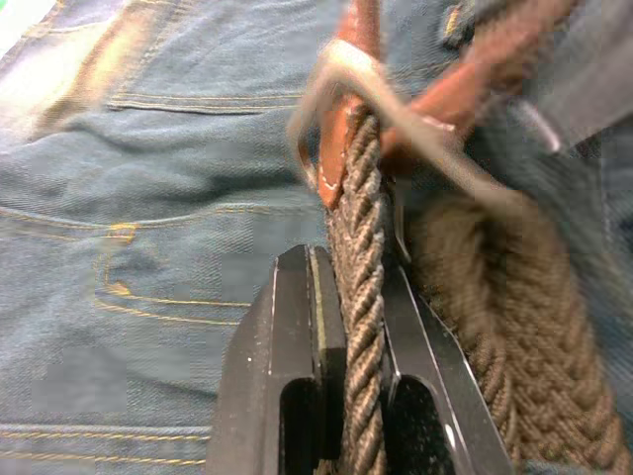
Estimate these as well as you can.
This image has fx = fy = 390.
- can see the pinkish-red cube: Nope.
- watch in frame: Nope.
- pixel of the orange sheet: Not visible.
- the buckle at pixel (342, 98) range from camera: 66 millimeters.
